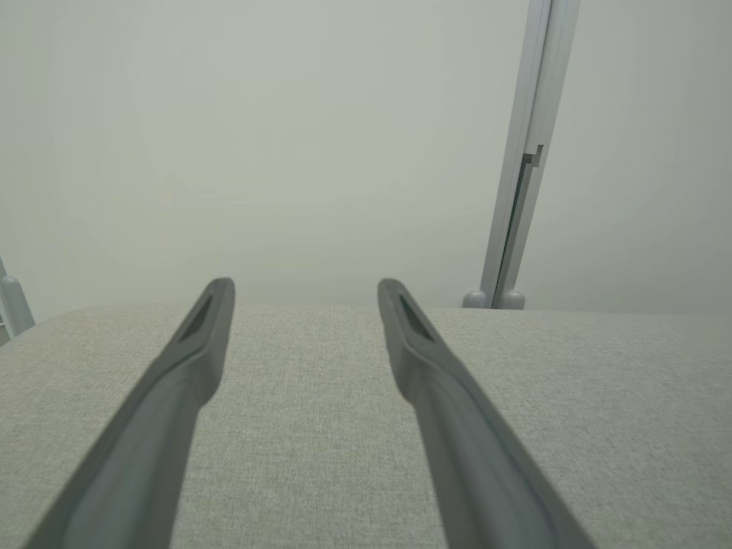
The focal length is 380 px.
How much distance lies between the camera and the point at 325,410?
0.876 ft

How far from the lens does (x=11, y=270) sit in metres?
0.677

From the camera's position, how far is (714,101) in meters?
0.589

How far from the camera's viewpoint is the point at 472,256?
0.688 meters

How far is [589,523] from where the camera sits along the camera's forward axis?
0.682ft

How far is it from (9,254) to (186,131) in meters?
0.484

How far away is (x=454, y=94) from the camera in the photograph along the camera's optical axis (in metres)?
0.570

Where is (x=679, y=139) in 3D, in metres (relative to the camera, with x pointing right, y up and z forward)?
(0.483, 0.210, 0.613)

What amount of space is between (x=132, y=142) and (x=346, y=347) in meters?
0.530

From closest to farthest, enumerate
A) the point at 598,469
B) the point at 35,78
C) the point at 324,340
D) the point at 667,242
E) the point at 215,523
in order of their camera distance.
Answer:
1. the point at 215,523
2. the point at 598,469
3. the point at 324,340
4. the point at 35,78
5. the point at 667,242

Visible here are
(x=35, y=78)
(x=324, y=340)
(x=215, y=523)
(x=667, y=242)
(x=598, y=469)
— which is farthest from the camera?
(x=667, y=242)

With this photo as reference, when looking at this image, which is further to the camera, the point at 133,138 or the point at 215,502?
the point at 133,138

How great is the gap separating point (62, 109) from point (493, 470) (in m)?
0.779

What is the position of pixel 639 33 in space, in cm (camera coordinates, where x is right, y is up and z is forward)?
(38.6, 34.1, 54.5)

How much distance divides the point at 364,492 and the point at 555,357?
0.213m

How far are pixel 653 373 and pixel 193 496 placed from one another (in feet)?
1.170

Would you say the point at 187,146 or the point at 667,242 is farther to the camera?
the point at 667,242

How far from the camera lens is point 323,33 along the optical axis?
0.525m

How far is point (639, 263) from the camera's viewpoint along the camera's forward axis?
706 millimetres

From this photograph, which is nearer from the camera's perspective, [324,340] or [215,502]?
[215,502]

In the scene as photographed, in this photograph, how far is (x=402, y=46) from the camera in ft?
1.767

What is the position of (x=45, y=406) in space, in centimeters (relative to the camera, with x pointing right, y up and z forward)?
(-24.5, -10.3, 25.5)

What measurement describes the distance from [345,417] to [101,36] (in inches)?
25.82
